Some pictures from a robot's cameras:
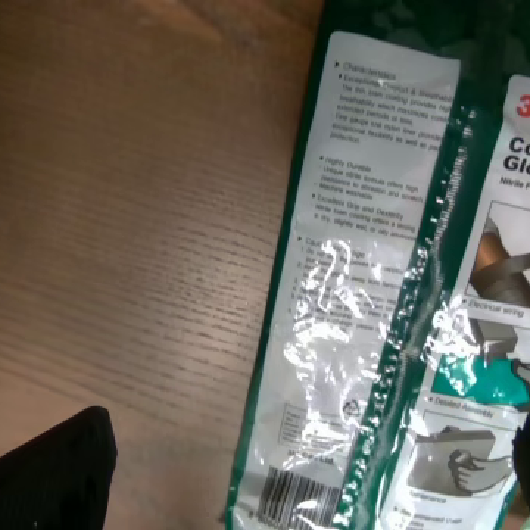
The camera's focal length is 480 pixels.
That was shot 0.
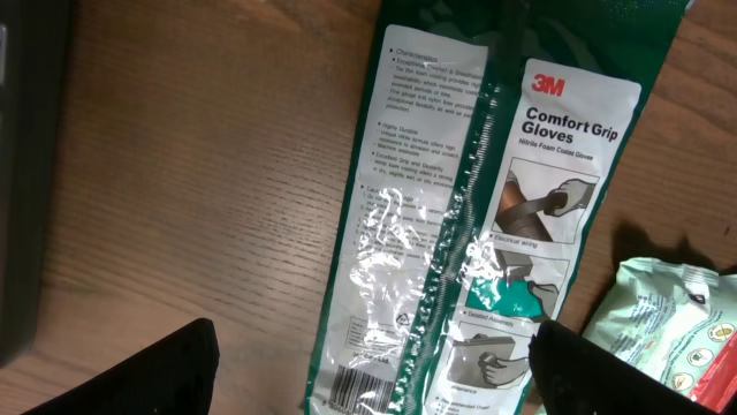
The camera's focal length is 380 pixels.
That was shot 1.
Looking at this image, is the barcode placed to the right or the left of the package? Left.
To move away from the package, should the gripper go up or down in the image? Down.
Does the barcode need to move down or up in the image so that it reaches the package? Up.
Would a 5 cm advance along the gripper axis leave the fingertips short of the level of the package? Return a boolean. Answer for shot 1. True
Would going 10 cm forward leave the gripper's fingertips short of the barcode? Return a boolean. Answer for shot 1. False
